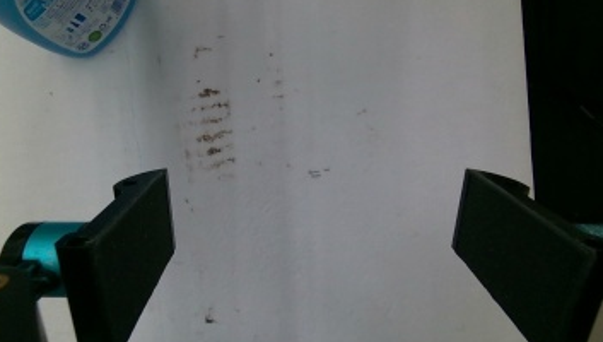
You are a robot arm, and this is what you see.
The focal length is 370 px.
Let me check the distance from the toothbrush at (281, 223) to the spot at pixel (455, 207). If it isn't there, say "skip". skip
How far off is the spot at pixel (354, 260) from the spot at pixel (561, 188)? 27 centimetres.
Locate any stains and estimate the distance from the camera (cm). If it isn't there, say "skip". (209, 127), 29 centimetres
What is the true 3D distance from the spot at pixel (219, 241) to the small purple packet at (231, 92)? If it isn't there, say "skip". skip
